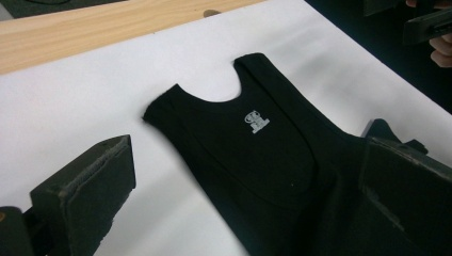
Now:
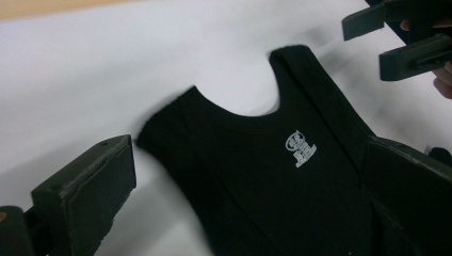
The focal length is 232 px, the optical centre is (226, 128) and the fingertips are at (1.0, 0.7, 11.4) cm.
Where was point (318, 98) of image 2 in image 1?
[271, 88]
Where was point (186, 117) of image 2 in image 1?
[172, 103]
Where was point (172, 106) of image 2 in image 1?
[163, 96]
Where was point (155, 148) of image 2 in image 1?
[154, 119]
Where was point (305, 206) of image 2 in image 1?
[259, 156]
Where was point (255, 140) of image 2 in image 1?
[222, 116]
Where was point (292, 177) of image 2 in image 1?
[250, 139]
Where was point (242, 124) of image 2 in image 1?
[212, 107]
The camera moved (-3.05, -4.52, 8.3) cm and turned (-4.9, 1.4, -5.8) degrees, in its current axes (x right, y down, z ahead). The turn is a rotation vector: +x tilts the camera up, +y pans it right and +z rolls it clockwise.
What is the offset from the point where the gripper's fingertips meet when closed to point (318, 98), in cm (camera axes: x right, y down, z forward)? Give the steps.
Match in image 1: (271, 88)
Lens distortion: small
With the camera's turn undone = (271, 88) rotated by (4.9, -1.4, 5.8) degrees = (271, 72)
Parallax in x = 271 − 318 = -47 px
Pixels from centre = 271 − 226 = 45 px
Depth = (focal length × move right − pixels from centre × move ahead) ÷ parallax = (232 × (-3.05) − 45 × 8.3) ÷ (-47) = (-707.6 − 373.5) ÷ (-47) = -1081.1 ÷ (-47) = 23.0 cm
Right of the camera = (x − centre x) × depth ÷ focal length = (318 − 226) × 23.0 ÷ 232 = 9.1 cm
Down from the camera = (y − centre y) × depth ÷ focal length = (98 − 128) × 23.0 ÷ 232 = -3.0 cm
From the fingertips = (right, down, depth) − fingertips = (9.1, -3.0, 23.0) − (1.0, 0.7, 11.4) = (8.1, -3.7, 11.6) cm
Would closing now pinch that exact spot? no
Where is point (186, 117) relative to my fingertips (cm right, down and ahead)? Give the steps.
Match in image 1: (172, 103)
Lens distortion: small
With the camera's turn undone = (172, 103) rotated by (4.9, -1.4, 5.8) degrees = (169, 77)
Parallax in y = 77 − 117 = -40 px
Pixels from centre = 77 − 128 = -51 px
Depth = (focal length × move down − pixels from centre × move ahead) ÷ parallax = (232 × (-4.52) − (-51) × 8.3) ÷ (-40) = (-1048.64 − (-423.3)) ÷ (-40) = -625.34 ÷ (-40) = 15.6 cm
Right of the camera = (x − centre x) × depth ÷ focal length = (186 − 226) × 15.6 ÷ 232 = -2.7 cm
Down from the camera = (y − centre y) × depth ÷ focal length = (117 − 128) × 15.6 ÷ 232 = -0.7 cm
From the fingertips = (right, down, depth) − fingertips = (-2.7, -0.7, 15.6) − (1.0, 0.7, 11.4) = (-3.7, -1.4, 4.2) cm
Would closing now pinch that exact spot? no
